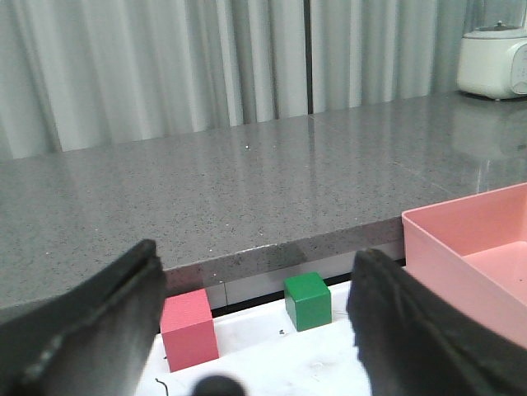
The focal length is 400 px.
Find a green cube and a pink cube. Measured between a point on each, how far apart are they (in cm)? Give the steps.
Green cube: pixel (308, 296), depth ~ 50.5 cm
Pink cube: pixel (187, 326), depth ~ 46.0 cm
Offset in the image plane ~ 14.4 cm
Depth offset = 50.5 - 46.0 = 4.5 cm
Distance = sqrt(offset in the image plane**2 + depth offset**2) = sqrt(14.4**2 + 4.5**2) = 15.1 cm
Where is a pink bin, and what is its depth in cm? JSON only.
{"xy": [465, 243], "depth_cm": 61.7}
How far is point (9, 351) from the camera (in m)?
0.06
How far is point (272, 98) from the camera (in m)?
1.16
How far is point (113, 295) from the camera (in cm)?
8.2
